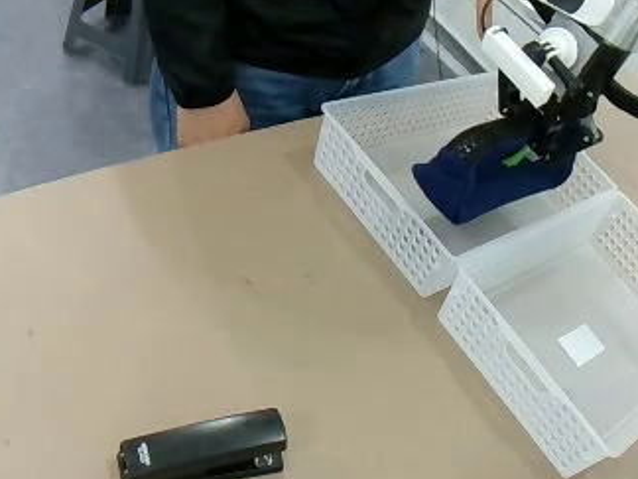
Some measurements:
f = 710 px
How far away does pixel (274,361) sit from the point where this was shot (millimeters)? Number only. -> 572
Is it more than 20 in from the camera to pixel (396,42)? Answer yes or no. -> Yes.
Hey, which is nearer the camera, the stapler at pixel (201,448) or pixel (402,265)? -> stapler at pixel (201,448)
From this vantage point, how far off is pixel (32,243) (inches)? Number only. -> 22.6
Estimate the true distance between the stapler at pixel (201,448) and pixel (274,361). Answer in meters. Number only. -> 0.127
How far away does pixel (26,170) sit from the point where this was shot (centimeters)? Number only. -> 177.4
